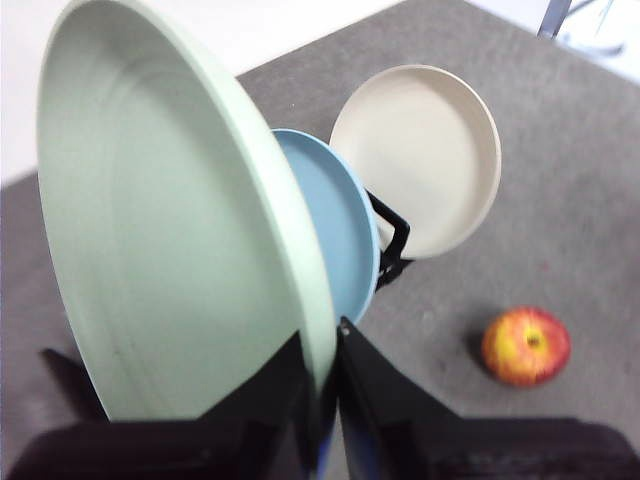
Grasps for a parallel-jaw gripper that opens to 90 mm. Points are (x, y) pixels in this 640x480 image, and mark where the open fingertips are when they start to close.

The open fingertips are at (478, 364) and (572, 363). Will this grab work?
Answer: Yes

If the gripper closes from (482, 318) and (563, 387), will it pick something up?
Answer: Yes

